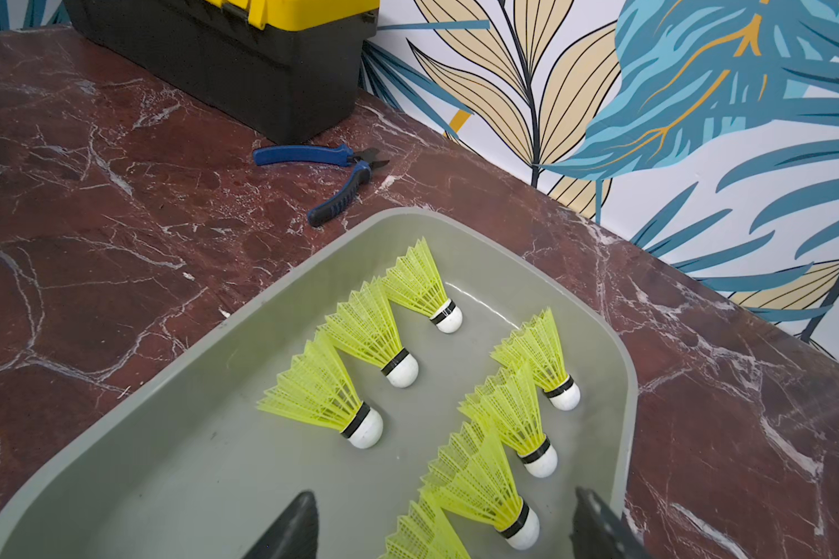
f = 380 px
What planar move lines the claw up with the grey tray near (128, 526), no forward motion? A rough figure will do. Reply in plain English.
Jog 175 mm left and 110 mm down.
If we only count the gripper's forward direction, how far is the grey tray near (128, 526) from the fingertips? A rough figure will do. Reply in plain English.
About 68 mm.
For alignment with the neon yellow-green shuttlecock near (533, 345), would you move the gripper left or right? Reply in plain English.
Hmm, right.
